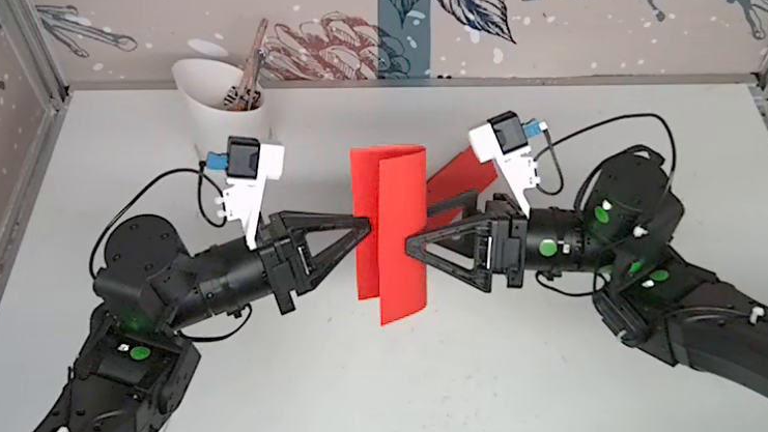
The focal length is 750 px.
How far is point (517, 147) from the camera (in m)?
0.663
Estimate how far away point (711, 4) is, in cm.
120.0
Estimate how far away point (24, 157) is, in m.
1.206
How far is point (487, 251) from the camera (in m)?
0.625
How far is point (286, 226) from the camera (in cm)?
64.8
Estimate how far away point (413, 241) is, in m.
0.642
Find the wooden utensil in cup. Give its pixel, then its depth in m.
(239, 97), 1.111 m
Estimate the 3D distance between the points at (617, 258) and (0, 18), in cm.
95.4
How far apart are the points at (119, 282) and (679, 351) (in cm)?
44.0
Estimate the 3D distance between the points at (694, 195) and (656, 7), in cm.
31.4
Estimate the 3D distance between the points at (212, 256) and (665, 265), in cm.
39.8
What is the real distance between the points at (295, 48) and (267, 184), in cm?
63.0
